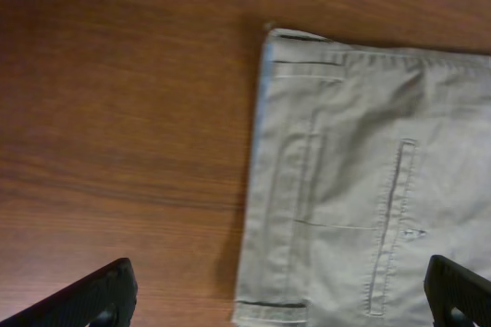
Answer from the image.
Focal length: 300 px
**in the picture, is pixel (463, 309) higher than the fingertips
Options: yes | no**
no

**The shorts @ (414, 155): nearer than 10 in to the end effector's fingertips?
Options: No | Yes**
Yes

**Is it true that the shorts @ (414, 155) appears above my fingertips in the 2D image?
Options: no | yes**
yes

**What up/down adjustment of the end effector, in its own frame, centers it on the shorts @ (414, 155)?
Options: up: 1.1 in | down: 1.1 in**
down: 1.1 in

